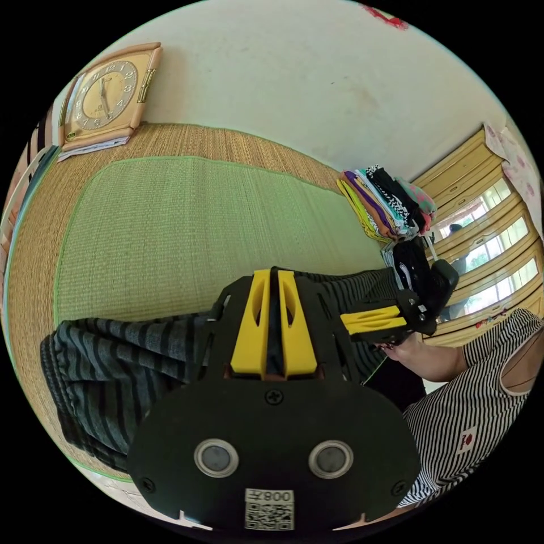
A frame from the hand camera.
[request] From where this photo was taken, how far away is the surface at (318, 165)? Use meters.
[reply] 0.753m
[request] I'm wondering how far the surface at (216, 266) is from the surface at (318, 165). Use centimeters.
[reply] 84.2cm
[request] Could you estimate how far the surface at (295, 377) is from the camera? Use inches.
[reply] 2.4in
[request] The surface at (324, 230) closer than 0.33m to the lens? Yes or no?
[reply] No
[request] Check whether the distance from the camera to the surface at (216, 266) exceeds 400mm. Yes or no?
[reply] No
